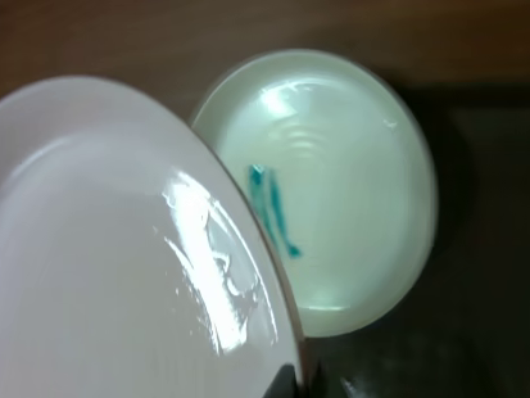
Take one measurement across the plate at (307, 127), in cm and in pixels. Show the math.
Physical size ≈ 18.9 cm
Edges: (266, 55), (399, 300)
Size in the image = √((399 − 266)² + (300 − 55)²) = 279 px
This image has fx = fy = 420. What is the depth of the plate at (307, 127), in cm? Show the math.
Distance from the camera = focal length × physical size ÷ size in the image = 420 × 18.9 ÷ 279 = 28.5 cm
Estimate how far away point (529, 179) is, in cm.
23.5
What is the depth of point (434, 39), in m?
0.25
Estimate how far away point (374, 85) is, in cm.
26.1
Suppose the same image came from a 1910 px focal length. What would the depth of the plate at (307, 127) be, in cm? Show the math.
Distance from the camera = focal length × physical size ÷ size in the image = 1910 × 18.9 ÷ 279 = 129.4 cm
